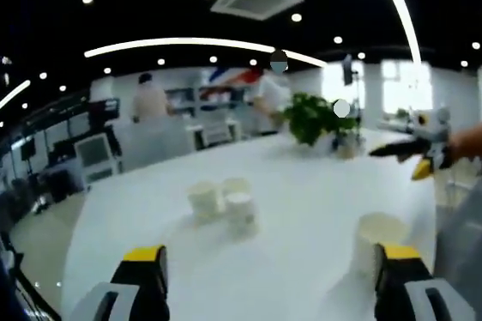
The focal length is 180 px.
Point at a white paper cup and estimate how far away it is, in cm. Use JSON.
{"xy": [201, 193], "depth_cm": 36.3}
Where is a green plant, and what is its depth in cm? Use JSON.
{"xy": [310, 116], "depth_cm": 72.8}
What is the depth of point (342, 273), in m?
0.24
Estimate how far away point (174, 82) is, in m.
4.27
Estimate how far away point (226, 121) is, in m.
3.08
